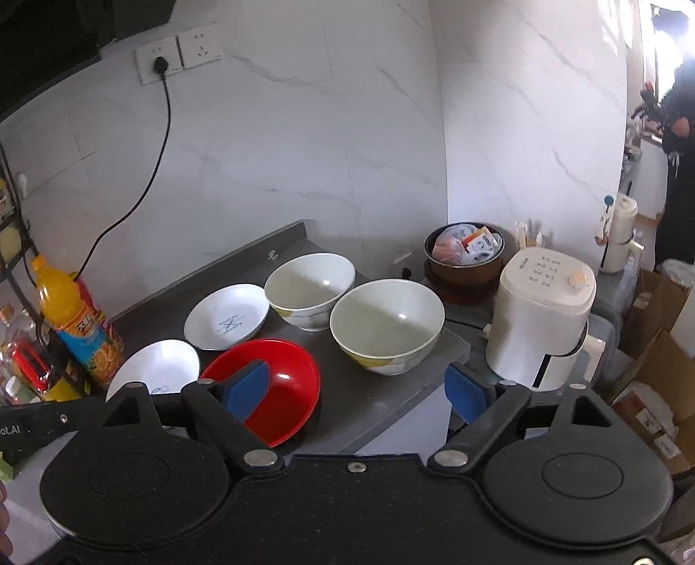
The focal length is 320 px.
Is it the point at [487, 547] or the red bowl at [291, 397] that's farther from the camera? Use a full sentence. Seen from the camera, of the point at [487, 547] and the red bowl at [291, 397] the further one is the red bowl at [291, 397].
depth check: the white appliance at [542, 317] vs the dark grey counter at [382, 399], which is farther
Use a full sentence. In terms of distance to the camera, between the white appliance at [542, 317] and the dark grey counter at [382, 399] the larger belongs to the white appliance.
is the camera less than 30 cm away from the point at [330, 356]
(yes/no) No.
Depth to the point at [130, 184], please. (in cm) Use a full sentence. The estimated depth of the point at [130, 184] from the camera is 46.2 cm.
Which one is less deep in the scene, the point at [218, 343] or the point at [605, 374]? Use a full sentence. Between the point at [605, 374] and the point at [218, 343], the nearer to the camera turns out to be the point at [218, 343].
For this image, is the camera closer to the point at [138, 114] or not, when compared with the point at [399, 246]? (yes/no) Yes.
